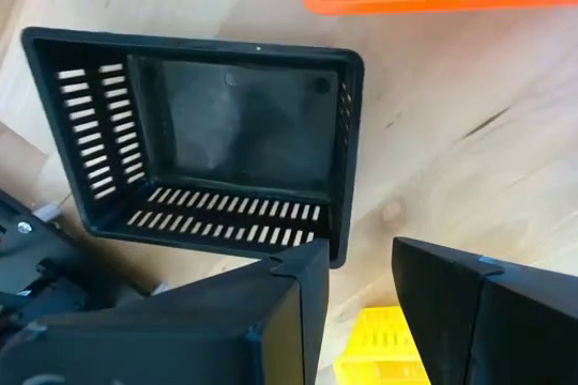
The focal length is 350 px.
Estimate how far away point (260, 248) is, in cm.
20.9
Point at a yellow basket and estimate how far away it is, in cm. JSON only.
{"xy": [380, 362], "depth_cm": 22.2}
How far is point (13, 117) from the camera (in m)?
0.234
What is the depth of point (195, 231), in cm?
21.6
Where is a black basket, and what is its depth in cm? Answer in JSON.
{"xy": [204, 126], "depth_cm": 22.3}
